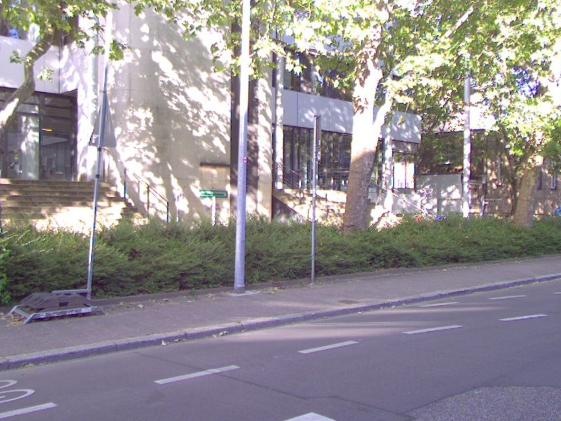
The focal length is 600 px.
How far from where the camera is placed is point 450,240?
1639cm

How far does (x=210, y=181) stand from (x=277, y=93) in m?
5.60

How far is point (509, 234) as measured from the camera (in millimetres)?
18937

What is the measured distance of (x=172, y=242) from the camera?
10989 mm

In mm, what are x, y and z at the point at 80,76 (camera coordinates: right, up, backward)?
(-6882, 4453, -20140)

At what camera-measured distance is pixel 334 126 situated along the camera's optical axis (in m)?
32.4

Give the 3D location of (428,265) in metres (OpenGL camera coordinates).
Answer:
(3.56, -1.28, -15.01)

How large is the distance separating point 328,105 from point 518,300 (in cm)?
2224

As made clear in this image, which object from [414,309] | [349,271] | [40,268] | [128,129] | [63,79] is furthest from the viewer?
[63,79]

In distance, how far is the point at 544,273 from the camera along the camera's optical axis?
15.1m

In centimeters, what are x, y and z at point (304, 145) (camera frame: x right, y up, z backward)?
(127, 340, -3300)

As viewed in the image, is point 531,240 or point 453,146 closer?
point 531,240

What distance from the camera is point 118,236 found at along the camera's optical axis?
33.9 ft

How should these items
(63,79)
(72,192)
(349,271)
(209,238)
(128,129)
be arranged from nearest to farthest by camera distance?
(209,238) → (349,271) → (72,192) → (128,129) → (63,79)

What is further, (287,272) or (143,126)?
(143,126)

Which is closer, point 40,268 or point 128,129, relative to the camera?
point 40,268

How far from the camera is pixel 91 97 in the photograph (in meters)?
18.3

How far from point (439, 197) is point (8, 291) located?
4280 centimetres

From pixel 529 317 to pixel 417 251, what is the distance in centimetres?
606

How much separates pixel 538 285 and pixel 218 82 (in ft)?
39.2

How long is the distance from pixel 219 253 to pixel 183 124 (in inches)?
376

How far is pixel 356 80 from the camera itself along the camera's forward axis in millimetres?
14043

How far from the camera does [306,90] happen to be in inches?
1214
